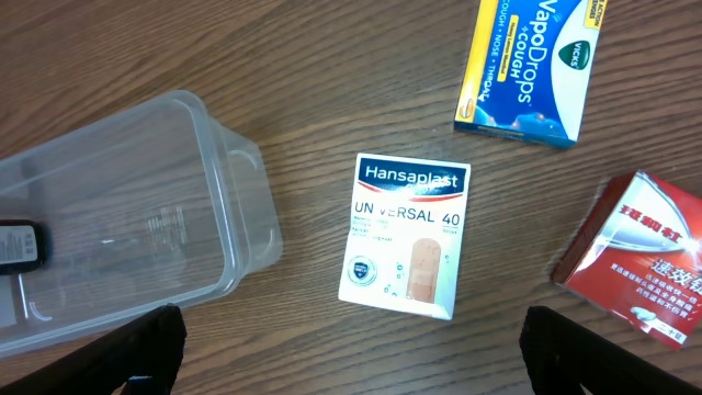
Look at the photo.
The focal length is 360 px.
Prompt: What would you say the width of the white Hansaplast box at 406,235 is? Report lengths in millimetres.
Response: 78 mm

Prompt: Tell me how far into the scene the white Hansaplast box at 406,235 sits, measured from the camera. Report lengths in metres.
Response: 0.247 m

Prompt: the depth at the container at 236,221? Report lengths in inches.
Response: 8.5 in

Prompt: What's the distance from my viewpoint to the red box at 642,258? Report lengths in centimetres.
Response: 21.6 cm

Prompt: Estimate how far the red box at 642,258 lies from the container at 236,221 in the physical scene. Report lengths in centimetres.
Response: 24.9 cm

